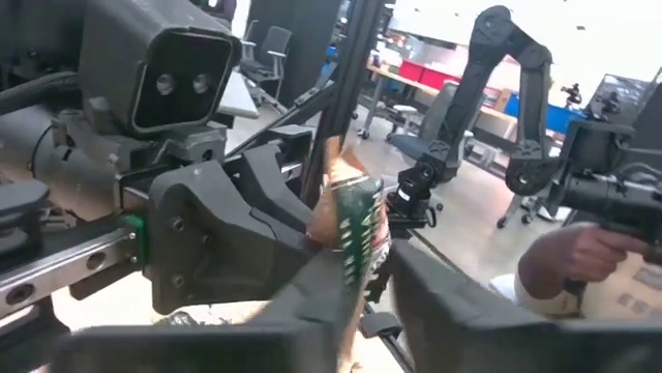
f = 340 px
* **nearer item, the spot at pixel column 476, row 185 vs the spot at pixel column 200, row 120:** spot at pixel column 200, row 120
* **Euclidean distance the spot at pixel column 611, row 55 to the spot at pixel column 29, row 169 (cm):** 440.7
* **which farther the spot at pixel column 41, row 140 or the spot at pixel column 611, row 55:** spot at pixel column 611, row 55
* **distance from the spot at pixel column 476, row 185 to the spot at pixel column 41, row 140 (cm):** 462.8
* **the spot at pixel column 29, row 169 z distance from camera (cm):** 14.4
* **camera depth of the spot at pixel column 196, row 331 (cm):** 3.5
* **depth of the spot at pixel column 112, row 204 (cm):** 12.7
